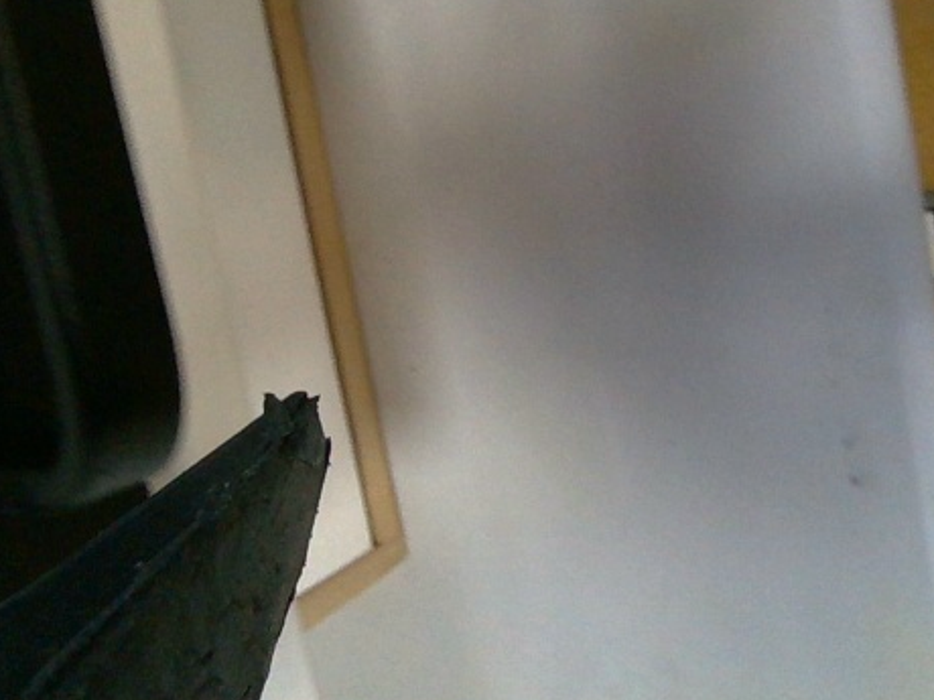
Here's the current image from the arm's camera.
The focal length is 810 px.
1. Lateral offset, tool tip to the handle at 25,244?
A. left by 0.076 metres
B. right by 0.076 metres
A
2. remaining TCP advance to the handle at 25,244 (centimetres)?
0.6 centimetres
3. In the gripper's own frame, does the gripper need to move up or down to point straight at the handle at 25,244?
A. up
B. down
A
